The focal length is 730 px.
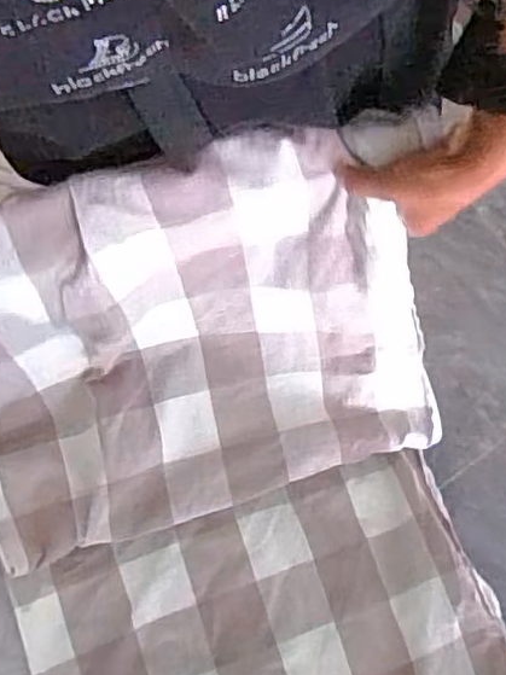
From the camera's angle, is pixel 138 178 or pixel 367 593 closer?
pixel 138 178

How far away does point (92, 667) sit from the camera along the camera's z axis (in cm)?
68.1

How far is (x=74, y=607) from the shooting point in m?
0.693

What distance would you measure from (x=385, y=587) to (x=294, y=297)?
29.5cm

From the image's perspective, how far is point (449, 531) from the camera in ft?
2.378

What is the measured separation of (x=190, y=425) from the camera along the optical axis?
2.351ft

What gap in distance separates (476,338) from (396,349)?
68.5 centimetres

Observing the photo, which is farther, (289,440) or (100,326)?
(289,440)

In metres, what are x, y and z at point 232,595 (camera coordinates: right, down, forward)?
(-0.016, 0.241, 0.695)

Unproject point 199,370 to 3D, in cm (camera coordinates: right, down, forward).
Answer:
(-4.9, 3.1, 72.6)

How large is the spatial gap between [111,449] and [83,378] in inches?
2.89

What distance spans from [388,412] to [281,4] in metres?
0.533

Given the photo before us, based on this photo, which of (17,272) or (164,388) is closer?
(17,272)

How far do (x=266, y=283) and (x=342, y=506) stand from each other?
24.7 centimetres

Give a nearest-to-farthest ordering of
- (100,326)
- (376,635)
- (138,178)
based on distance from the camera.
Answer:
(138,178)
(100,326)
(376,635)

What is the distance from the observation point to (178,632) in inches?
26.95

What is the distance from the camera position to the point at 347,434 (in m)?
0.734

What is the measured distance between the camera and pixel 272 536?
2.340ft

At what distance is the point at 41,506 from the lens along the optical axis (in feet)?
2.298

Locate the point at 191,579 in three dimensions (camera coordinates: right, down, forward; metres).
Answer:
(-0.055, 0.225, 0.699)

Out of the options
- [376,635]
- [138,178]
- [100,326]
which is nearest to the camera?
[138,178]

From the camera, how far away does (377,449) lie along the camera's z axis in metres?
0.738

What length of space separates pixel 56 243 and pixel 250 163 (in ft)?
0.500
